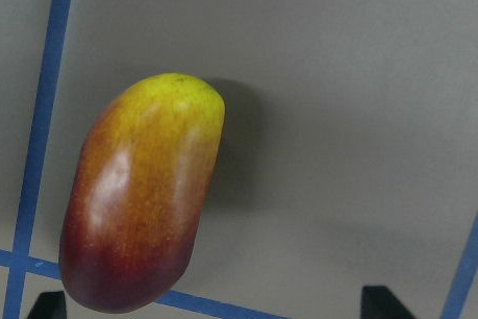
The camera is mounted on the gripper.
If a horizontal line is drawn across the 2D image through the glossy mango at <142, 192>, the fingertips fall below it.
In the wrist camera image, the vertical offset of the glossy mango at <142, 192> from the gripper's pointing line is 25 millimetres up.
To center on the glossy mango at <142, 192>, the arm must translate left.
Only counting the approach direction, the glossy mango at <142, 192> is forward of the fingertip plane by 43 millimetres.
